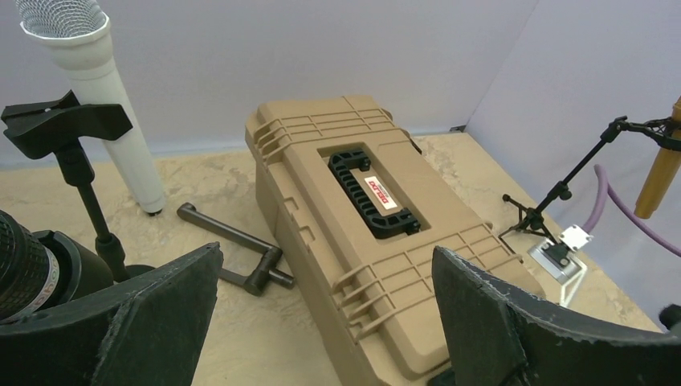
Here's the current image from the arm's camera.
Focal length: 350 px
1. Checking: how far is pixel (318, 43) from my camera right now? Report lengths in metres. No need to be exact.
It's about 0.68 metres away.
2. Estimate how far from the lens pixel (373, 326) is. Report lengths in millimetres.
The camera is 328 millimetres from pixel (373, 326).
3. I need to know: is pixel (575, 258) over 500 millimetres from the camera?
nope
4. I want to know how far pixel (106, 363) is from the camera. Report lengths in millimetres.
Around 74 millimetres.
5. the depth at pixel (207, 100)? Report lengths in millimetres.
It's 671 millimetres away.
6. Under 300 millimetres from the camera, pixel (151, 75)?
nope
